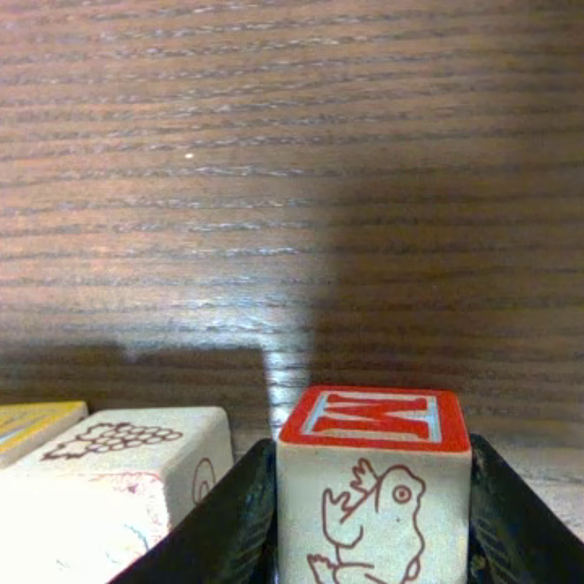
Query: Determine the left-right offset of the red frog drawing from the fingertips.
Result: 0.2 centimeters to the right.
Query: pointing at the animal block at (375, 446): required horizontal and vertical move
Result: 0.2 centimeters to the right and 1.6 centimeters up.
